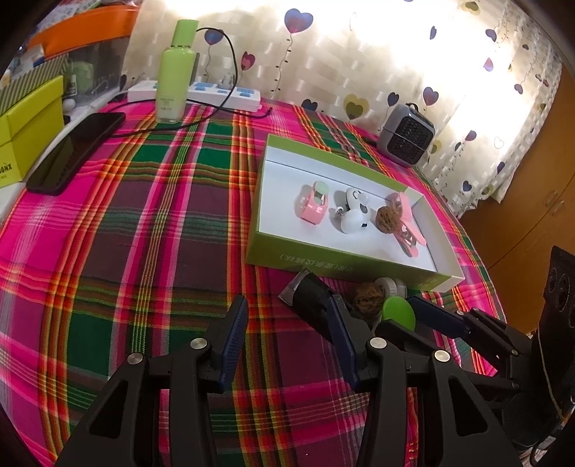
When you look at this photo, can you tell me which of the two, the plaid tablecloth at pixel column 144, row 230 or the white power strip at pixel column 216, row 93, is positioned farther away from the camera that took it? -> The white power strip
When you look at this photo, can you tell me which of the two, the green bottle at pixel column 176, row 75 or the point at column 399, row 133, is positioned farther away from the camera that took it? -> The point at column 399, row 133
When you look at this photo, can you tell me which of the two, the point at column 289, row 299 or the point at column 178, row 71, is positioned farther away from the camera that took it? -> The point at column 178, row 71
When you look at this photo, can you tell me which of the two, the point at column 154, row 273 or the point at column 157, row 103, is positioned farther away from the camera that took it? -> The point at column 157, row 103
